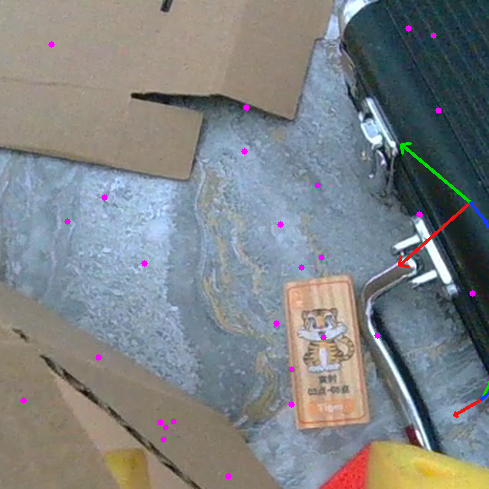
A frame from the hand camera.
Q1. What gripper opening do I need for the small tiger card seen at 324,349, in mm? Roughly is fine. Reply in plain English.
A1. The breadth of the small tiger card seen at 324,349 is about 29 mm.

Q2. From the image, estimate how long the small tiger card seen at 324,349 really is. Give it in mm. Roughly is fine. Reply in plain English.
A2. Lengthwise, the small tiger card seen at 324,349 comes in at around 59 mm.

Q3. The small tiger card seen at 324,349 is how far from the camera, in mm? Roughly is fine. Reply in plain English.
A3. The camera's distance to the small tiger card seen at 324,349 comes out to 224 mm.

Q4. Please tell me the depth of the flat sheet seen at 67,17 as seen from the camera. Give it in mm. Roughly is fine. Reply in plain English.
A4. Seen from the camera, the flat sheet seen at 67,17 lies at a depth of 305 mm.

